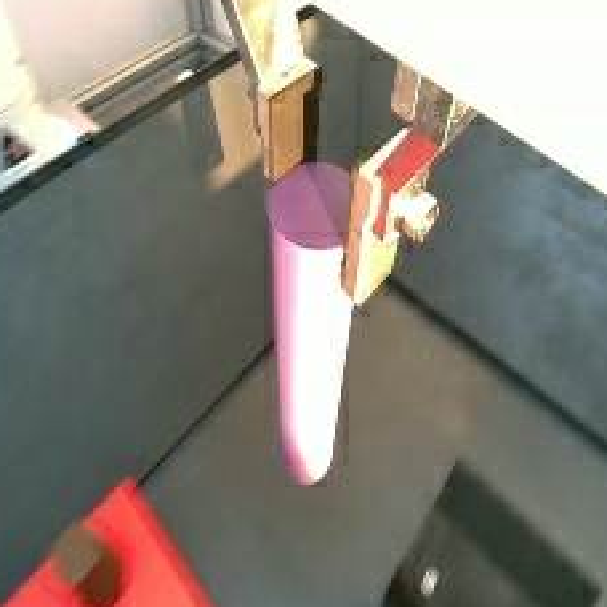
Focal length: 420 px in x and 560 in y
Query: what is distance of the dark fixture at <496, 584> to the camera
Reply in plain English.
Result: From the viewpoint of this photo, the dark fixture at <496, 584> is 333mm away.
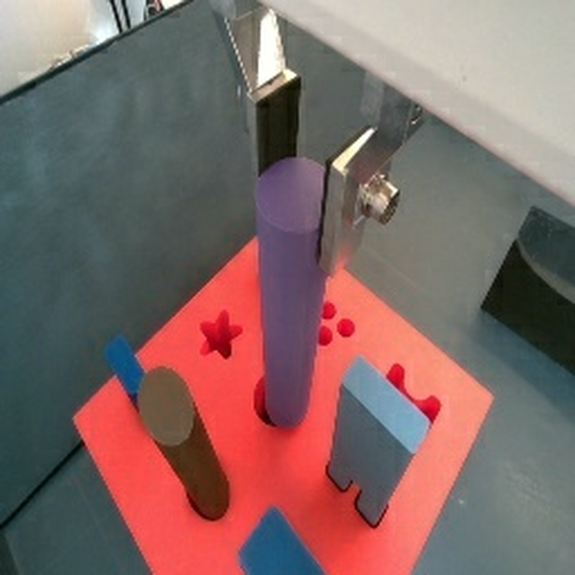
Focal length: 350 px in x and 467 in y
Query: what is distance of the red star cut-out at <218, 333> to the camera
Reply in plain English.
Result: From the viewpoint of this photo, the red star cut-out at <218, 333> is 322mm away.
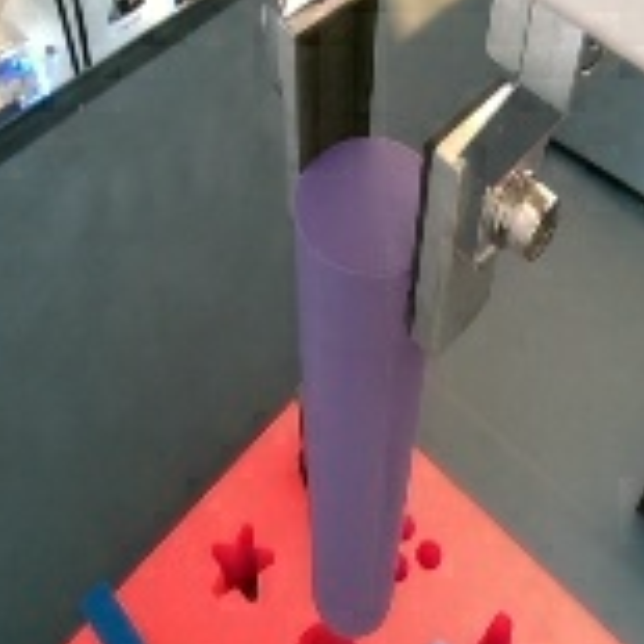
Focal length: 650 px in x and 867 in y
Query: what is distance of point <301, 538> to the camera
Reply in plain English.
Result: From the viewpoint of this photo, point <301, 538> is 375mm away.
